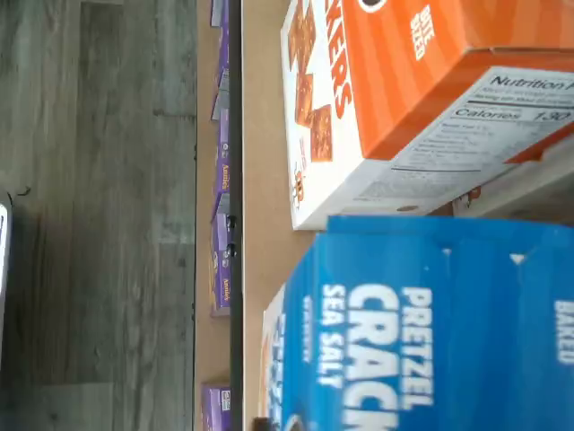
[INFO] sensor-to-point at (183,212) distance: 105.9 cm
[INFO] the point at (325,120) camera range: 25.9 cm
[INFO] camera proximity the point at (161,251) vs the point at (425,206): The point at (425,206)
[INFO] viewer distance to the point at (184,123): 110.4 cm
[INFO] d(the point at (325,120), the point at (69,154)): 90.0 cm
[INFO] Euclidean distance the point at (183,212) to the point at (425,206): 82.5 cm
[INFO] the point at (134,77) depth: 110.5 cm
[INFO] estimated depth of the point at (69,154): 103.7 cm
